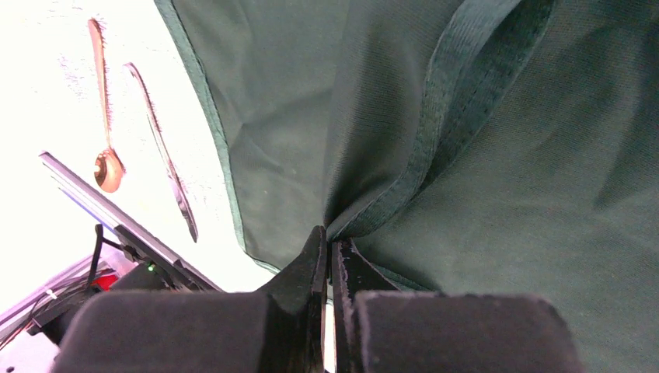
[INFO] real distance point (x=360, y=22) to point (x=443, y=248): 4.3 inches
[INFO] measured distance point (x=132, y=130) to point (x=581, y=163): 12.8 inches
[INFO] point (x=360, y=22) depth value: 4.8 inches
